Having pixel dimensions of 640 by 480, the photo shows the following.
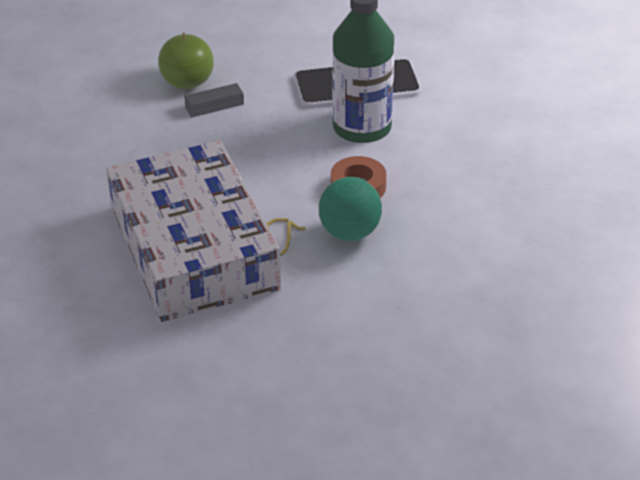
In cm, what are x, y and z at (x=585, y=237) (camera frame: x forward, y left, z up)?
(159.7, -27.9, 0.3)

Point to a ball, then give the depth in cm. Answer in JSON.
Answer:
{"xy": [350, 209], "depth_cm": 154.9}

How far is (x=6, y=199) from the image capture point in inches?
64.94

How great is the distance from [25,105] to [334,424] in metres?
0.611

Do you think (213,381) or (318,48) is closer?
(213,381)

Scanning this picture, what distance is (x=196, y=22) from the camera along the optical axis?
1903 mm

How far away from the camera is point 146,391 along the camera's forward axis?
143.8 centimetres

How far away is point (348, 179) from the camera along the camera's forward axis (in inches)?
61.74

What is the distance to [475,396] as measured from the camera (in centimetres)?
143.0

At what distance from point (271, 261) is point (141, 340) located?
0.150m

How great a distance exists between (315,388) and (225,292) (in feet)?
0.478

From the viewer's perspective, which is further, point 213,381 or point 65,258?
point 65,258

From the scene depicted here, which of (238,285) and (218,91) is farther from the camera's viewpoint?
(218,91)

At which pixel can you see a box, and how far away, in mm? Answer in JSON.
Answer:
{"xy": [193, 230], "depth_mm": 1522}

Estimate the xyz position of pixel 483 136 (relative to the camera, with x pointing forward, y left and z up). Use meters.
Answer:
(1.726, -0.186, 0.118)

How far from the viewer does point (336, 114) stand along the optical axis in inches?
67.45

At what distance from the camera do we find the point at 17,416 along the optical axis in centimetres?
141.6

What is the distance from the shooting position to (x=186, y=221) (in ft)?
5.027

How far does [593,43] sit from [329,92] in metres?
0.342
